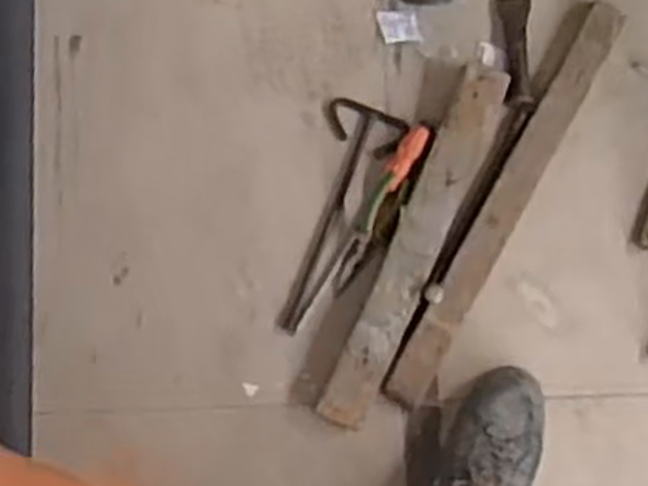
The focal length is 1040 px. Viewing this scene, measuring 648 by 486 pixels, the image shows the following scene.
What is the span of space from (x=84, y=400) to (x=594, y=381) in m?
0.591

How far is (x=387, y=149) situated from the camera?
1.243 metres

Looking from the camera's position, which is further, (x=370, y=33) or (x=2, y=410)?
(x=370, y=33)

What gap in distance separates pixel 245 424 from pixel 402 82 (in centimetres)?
44.6

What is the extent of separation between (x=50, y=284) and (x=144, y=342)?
0.433 feet

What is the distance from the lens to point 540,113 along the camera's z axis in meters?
1.240

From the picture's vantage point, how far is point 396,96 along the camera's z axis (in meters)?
1.249

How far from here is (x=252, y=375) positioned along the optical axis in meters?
1.237

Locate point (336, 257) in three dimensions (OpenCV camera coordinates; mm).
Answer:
(14, 16, 1237)

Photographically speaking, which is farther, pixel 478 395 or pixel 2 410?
pixel 478 395

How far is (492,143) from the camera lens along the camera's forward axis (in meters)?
1.228

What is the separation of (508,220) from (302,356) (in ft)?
0.952

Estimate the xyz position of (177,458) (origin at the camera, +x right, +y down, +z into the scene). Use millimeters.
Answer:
(-171, 249, 1231)

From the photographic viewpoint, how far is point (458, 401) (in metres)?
1.210

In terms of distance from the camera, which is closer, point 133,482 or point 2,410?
point 2,410

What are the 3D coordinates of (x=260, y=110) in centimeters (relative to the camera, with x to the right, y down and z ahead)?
(-7.8, -16.2, 126.2)

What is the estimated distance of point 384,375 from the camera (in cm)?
121.2

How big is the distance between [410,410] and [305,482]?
0.145 m

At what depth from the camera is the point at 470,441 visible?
118.3 centimetres

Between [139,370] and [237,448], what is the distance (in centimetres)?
14.5

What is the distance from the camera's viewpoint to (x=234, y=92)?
4.146 feet
